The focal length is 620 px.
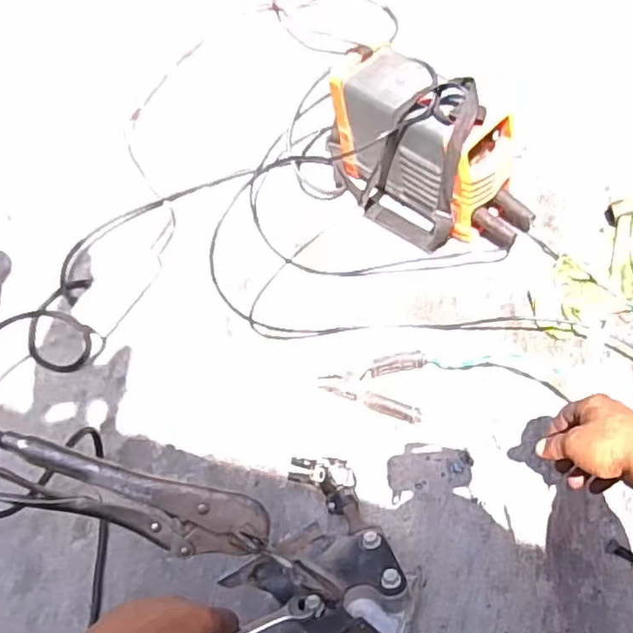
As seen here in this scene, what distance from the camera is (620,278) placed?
814 mm

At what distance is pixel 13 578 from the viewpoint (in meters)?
0.76

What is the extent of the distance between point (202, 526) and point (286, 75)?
0.94 m

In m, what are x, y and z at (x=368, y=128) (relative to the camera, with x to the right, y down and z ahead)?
(0.084, -0.253, 0.957)

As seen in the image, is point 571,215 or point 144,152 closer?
point 571,215

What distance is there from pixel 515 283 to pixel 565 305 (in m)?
0.08

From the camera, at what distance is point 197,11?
4.821 ft

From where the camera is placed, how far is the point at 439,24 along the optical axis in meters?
1.29

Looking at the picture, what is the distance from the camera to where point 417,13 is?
1.32 meters

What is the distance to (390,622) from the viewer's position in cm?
54.6

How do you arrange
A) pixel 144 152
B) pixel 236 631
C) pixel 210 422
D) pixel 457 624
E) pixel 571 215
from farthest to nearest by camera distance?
1. pixel 144 152
2. pixel 571 215
3. pixel 210 422
4. pixel 457 624
5. pixel 236 631

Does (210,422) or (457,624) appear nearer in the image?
(457,624)

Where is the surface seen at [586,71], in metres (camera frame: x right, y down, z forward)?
(0.495, -0.429, 1.164)

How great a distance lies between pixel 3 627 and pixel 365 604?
435 millimetres

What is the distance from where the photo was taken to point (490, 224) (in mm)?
899

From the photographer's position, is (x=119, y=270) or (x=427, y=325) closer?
(x=427, y=325)

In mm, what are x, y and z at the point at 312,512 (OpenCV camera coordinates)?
(-3, 237, 727)

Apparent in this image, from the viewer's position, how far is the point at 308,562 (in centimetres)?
59.4

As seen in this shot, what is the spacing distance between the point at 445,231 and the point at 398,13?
2.027ft

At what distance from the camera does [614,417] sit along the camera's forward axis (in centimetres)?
47.1

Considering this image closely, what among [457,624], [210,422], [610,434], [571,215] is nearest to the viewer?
[610,434]

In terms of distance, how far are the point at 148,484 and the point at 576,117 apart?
37.38 inches

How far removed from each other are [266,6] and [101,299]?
2.465 feet
